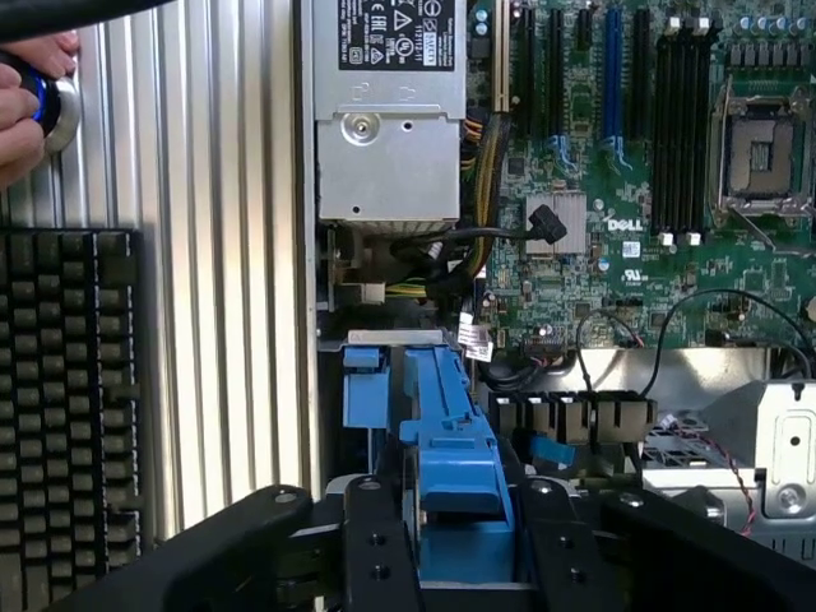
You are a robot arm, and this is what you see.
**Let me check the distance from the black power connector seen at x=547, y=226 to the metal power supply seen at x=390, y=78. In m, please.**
0.141

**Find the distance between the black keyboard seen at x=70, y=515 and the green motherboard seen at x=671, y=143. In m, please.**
0.528

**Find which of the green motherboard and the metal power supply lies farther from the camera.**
green motherboard

